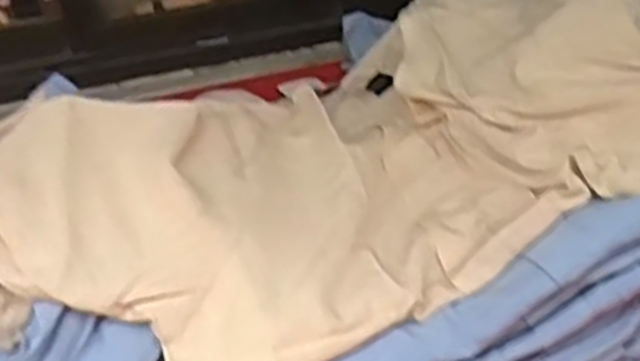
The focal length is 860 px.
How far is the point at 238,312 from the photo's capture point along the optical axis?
56.8 cm

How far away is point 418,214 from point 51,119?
28.0 centimetres

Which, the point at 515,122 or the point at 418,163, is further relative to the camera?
the point at 418,163

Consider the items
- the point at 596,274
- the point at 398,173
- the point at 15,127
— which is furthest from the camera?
the point at 398,173

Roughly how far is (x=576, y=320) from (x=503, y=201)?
107 millimetres

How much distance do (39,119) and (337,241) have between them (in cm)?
22.8

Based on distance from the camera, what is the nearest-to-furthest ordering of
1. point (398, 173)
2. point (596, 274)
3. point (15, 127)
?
point (596, 274) → point (15, 127) → point (398, 173)

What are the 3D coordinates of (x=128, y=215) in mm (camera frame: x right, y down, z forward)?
(-130, 24, 596)

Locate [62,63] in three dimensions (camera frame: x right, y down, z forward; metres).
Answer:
(-0.388, -0.176, 1.326)

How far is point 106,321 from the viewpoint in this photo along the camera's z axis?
595 mm

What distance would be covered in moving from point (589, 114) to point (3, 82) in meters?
0.99

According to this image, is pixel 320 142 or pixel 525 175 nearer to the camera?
pixel 525 175

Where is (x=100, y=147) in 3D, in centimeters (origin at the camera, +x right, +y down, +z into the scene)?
(-15.3, -2.3, 61.3)

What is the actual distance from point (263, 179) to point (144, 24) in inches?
30.84

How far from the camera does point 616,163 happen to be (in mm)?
569

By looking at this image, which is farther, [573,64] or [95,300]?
[573,64]

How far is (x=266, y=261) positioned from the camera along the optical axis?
58.1cm

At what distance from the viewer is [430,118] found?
0.71m

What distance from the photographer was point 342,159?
662 millimetres

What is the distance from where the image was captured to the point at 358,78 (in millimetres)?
826

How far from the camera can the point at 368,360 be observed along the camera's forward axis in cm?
56.7

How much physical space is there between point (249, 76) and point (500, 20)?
71.9 cm

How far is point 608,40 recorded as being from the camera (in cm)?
63.0
